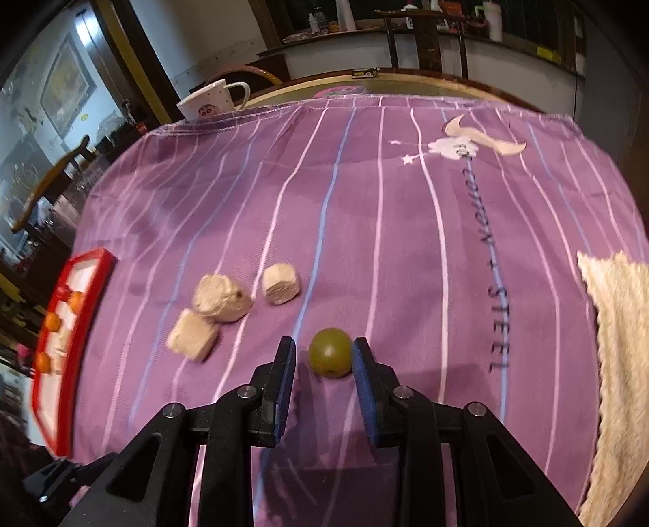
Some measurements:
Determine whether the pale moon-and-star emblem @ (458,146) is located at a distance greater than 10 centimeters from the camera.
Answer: yes
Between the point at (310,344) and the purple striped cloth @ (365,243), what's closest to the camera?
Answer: point at (310,344)
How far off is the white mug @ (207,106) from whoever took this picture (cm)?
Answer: 32.2
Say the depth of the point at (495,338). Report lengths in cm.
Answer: 11.5
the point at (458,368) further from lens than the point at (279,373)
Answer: yes
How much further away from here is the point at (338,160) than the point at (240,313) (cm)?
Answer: 7.4
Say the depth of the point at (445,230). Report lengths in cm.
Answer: 15.4
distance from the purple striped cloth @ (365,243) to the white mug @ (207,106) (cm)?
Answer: 38.8
